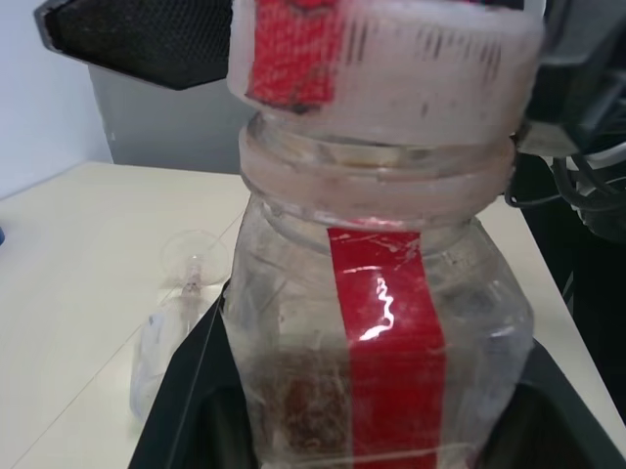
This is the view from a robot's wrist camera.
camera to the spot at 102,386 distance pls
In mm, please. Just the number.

303

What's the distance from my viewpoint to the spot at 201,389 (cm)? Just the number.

6.0

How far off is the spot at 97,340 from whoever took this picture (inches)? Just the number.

13.5

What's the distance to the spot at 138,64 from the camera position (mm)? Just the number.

71

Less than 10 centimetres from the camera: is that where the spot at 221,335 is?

Yep

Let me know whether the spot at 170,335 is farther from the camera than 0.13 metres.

Yep

